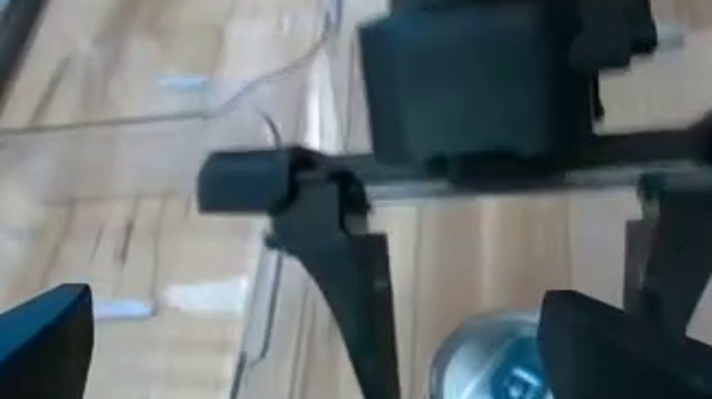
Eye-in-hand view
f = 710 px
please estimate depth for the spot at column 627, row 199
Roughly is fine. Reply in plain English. The camera sees the spot at column 627, row 199 at a depth of 15 inches.
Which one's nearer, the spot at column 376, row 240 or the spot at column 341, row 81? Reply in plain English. The nearer to the camera, of the spot at column 376, row 240 and the spot at column 341, row 81, is the spot at column 376, row 240.
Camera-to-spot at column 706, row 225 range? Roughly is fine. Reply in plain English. From where the picture was taken, the spot at column 706, row 225 is about 8 inches away.
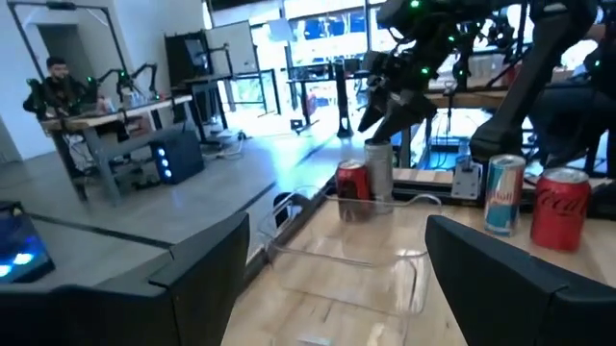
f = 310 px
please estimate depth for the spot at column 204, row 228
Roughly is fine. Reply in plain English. The camera sees the spot at column 204, row 228 at a depth of 97 inches.
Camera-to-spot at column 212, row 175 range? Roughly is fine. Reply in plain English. From where the picture was taken, the spot at column 212, row 175 is about 140 inches away.
